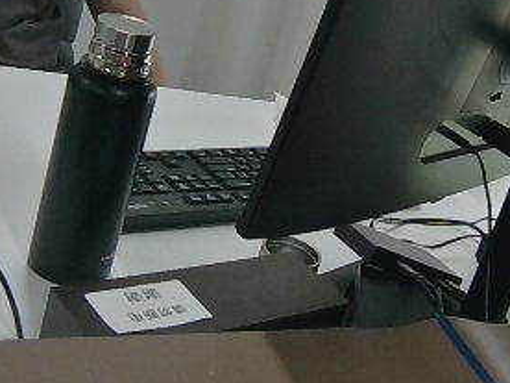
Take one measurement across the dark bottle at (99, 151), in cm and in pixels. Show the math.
Physical span: about 6.6 cm
Edges: (53, 140), (136, 160)
Span in the image = sqrt((136 - 53)^2 + (160 - 140)^2) = 85 px
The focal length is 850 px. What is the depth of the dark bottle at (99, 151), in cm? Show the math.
Depth = focal length * physical span / span in the image = 850 * 6.6 / 85 = 66.0 cm
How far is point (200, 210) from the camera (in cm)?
88.0
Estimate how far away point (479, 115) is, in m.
0.77
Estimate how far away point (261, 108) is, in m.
1.27
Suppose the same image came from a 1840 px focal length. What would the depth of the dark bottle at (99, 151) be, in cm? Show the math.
Depth = focal length * physical span / span in the image = 1840 * 6.6 / 85 = 142.9 cm
